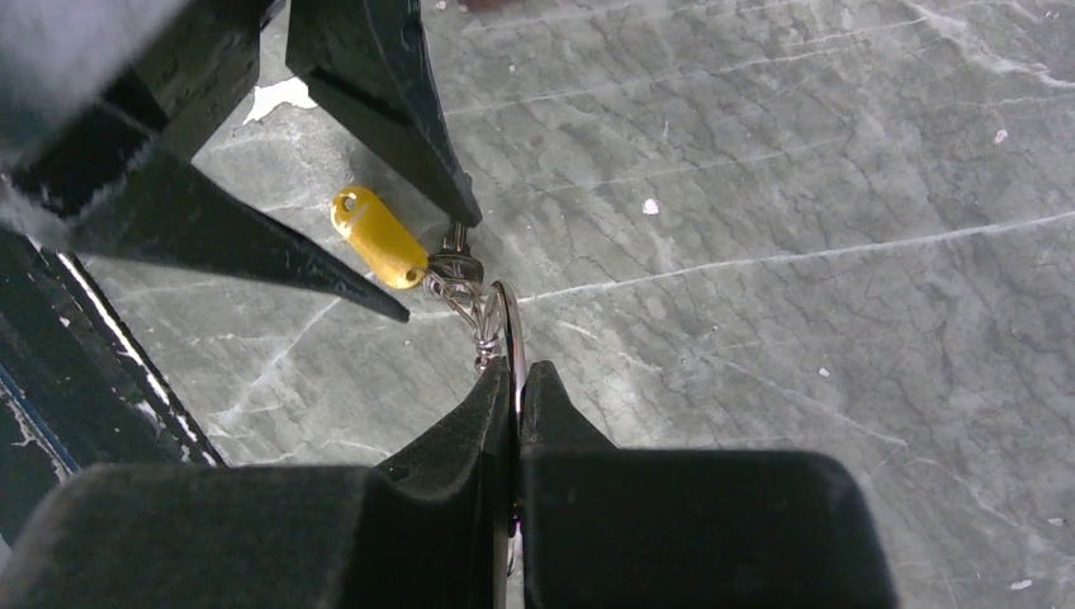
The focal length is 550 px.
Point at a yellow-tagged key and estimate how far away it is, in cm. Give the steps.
Position in the image: (370, 229)
Edge pixels: (338, 193), (418, 282)
Size in the image = sqrt((418 - 338)^2 + (282 - 193)^2) = 120 px
True size: about 4.8 cm
Depth = focal length * true size / size in the image = 550 * 4.8 / 120 = 22.0 cm
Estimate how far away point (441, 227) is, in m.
0.224
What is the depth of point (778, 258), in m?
0.216
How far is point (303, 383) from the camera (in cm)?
24.1
